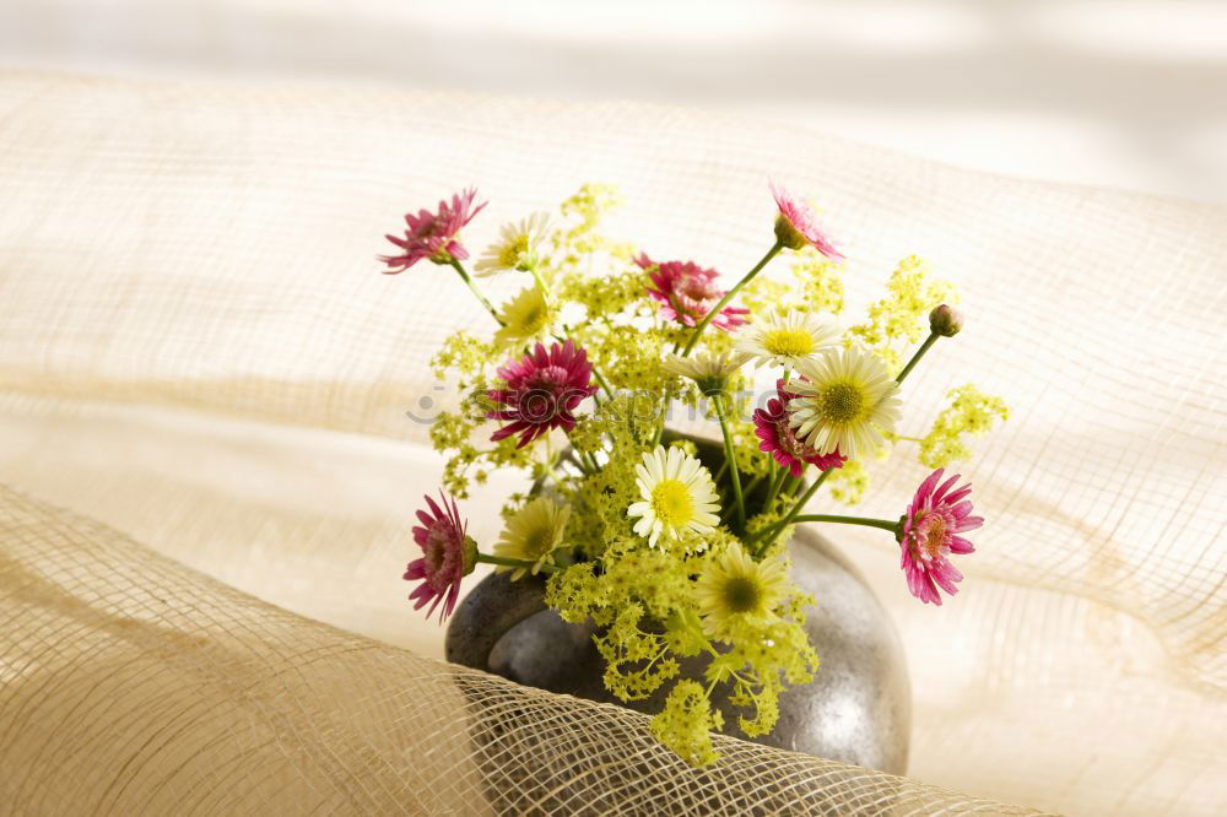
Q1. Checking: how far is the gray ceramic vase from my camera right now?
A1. Approx. 62.7 cm

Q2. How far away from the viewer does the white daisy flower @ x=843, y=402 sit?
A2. Approx. 56.2 cm

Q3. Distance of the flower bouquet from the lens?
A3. Approx. 56.8 cm

